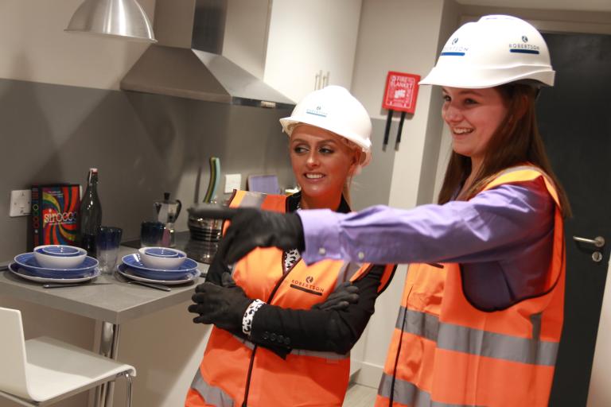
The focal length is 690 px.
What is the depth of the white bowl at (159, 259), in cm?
225.0
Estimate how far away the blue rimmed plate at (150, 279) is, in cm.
221.5
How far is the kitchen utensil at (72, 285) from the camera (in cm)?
204.3
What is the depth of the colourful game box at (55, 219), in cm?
234.0
